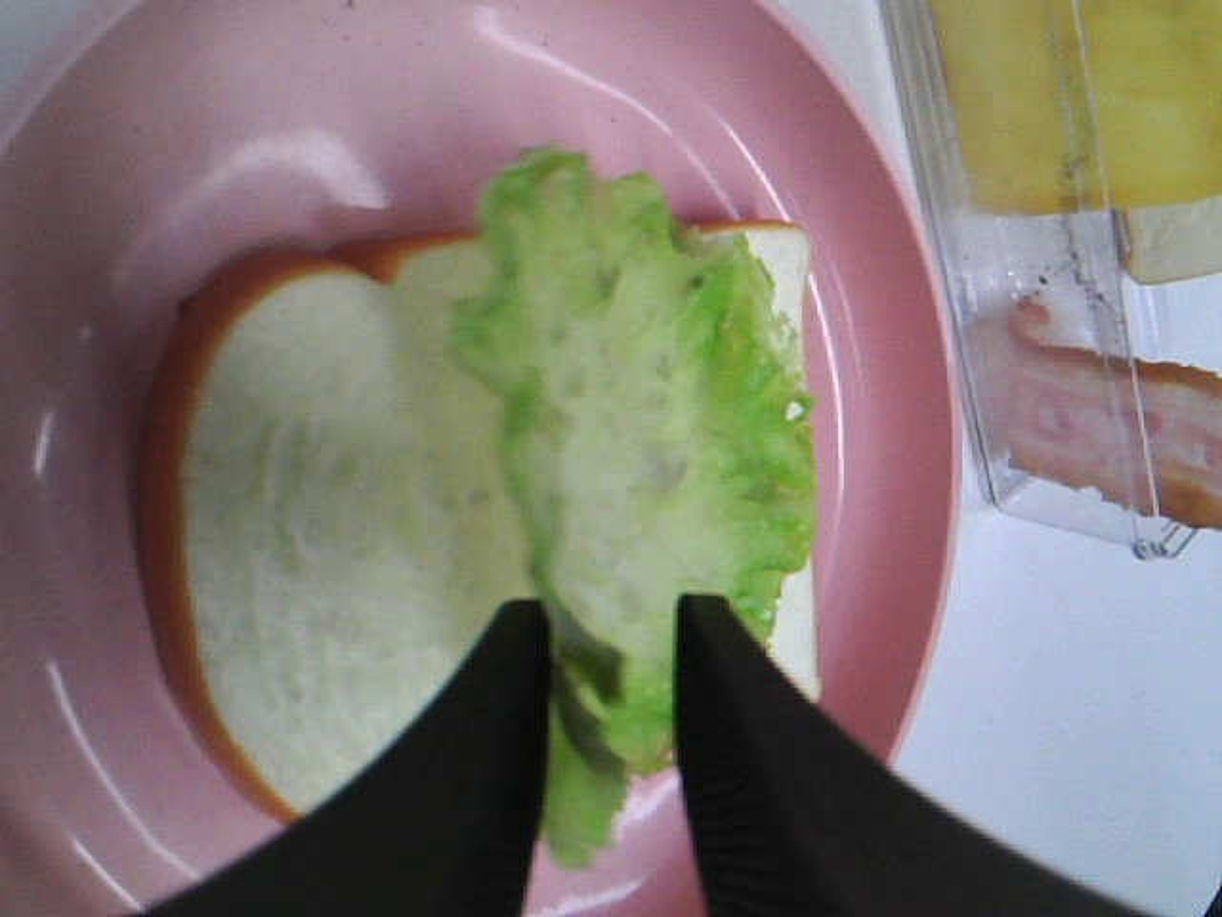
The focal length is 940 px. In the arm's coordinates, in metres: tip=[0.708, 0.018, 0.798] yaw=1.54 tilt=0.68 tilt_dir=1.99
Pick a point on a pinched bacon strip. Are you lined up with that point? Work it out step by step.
Pinched bacon strip: at (1058, 405)
Where the gripper would land if lowered vertically: (463, 597)
Offset right in the picture ≈ 0.186 m
Offset up in the picture ≈ 0.025 m
Picture right, in the arm's axes = (cos(yaw), sin(yaw)) = (cos(1.54), sin(1.54)) = (0.031, 1.000)
Picture up, in the arm's axes = (-sin(yaw), cos(yaw)) = (-1.000, 0.031)
Move = offset right × picture right + offset up × picture up = 0.186 × (0.031, 1.000) + 0.025 × (-1.000, 0.031) = (-0.019, 0.187) m
Target = tip + move = (0.708, 0.018) + (-0.019, 0.187) = (0.689, 0.205) m
Distance to move = √((-0.019)² + 0.187²) = 0.188 m
Lined up (within 0.02 m)? 0.188 ≥ 0.02, so no
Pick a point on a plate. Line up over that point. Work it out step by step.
Plate: at (184, 134)
Where the gripper would land if lowered vertically: (463, 597)
Offset right in the picture ≈ -0.035 m
Offset up in the picture ≈ 0.070 m
Picture right, in the arm's axes = (cos(yaw), sin(yaw)) = (cos(1.54), sin(1.54)) = (0.031, 1.000)
Picture up, in the arm's axes = (-sin(yaw), cos(yaw)) = (-1.000, 0.031)
Move = offset right × picture right + offset up × picture up = -0.035 × (0.031, 1.000) + 0.070 × (-1.000, 0.031) = (-0.071, -0.033) m
Target = tip + move = (0.708, 0.018) + (-0.071, -0.033) = (0.637, -0.015) m
Distance to move = √((-0.071)² + (-0.033)²) = 0.078 m
Lined up before the move (within 0.02 m)? 0.078 ≥ 0.02, so no
